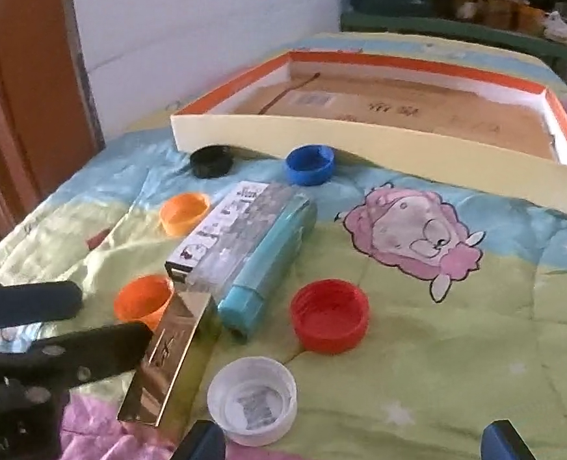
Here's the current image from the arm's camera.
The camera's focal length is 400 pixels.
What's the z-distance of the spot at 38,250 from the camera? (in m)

0.238 meters

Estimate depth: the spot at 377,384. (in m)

0.135 meters

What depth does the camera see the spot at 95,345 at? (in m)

0.124 meters

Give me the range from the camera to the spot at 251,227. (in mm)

192 millimeters

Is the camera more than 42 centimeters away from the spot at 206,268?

no

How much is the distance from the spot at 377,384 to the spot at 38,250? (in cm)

23.2 centimeters

